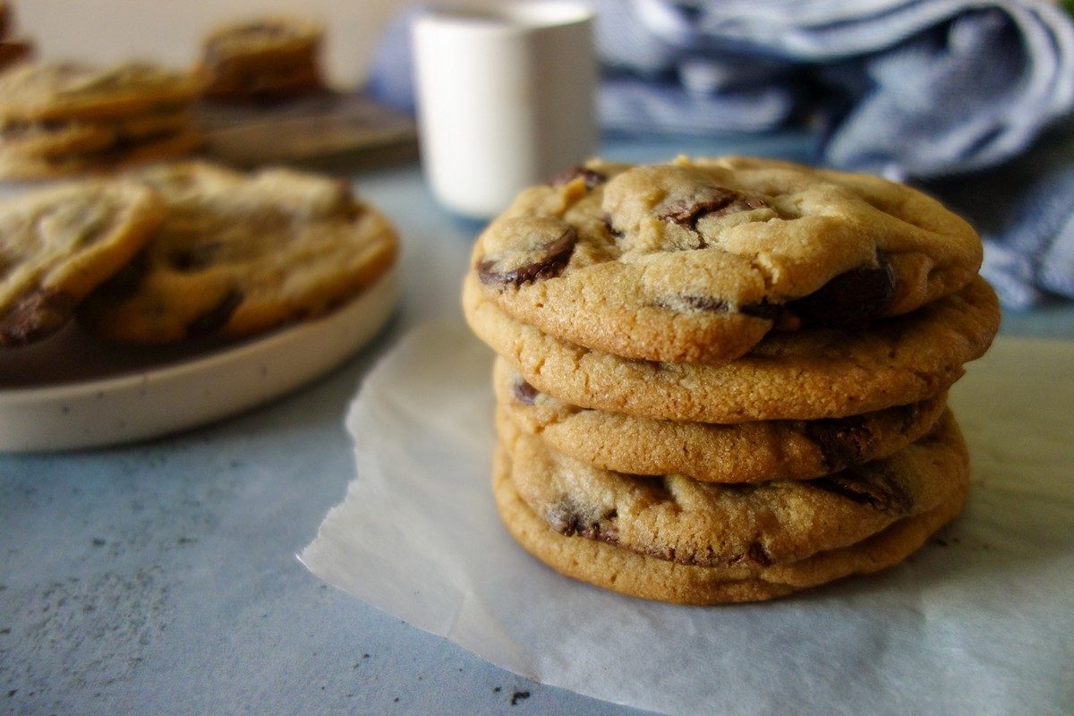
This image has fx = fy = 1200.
Query: Camera-to-blurred cookie on plate at pixel (242,254) range?
[1] 17.0 centimetres [2] 31.0 centimetres [3] 9.3 centimetres
Result: [2] 31.0 centimetres
Query: please estimate depth for the wooden cutting board at pixel (308,132)
[1] 34.8 centimetres [2] 69.9 centimetres [3] 49.3 centimetres [4] 99.2 centimetres
Result: [3] 49.3 centimetres
Query: I want to know how far the chocolate chip cookie at pixel (763,368) is from the camera.
[1] 7.9 centimetres [2] 21.1 centimetres [3] 34.6 centimetres [4] 12.9 centimetres
Result: [2] 21.1 centimetres
Query: Checking: how far is the spot at (497,544) from my camera right now?
[1] 6.4 centimetres [2] 12.4 centimetres [3] 24.0 centimetres
Result: [3] 24.0 centimetres
Query: The spot at (350,350) is less than 16 centimetres from camera, true?
[1] No [2] Yes
Result: [1] No
Query: For the spot at (122,479) and the spot at (720,541), whose distance to the camera is larger?
[1] the spot at (720,541) [2] the spot at (122,479)
Result: [2] the spot at (122,479)
Query: distance from camera to the bottom cookie in stack at pixel (725,522)?
[1] 21.9 centimetres [2] 14.2 centimetres
Result: [1] 21.9 centimetres
Query: In three-dimensional space, how far apart are the blurred cookie on plate at pixel (242,254) and the spot at (122,479)?
[1] 14.5 centimetres [2] 6.8 centimetres [3] 9.9 centimetres
Result: [2] 6.8 centimetres
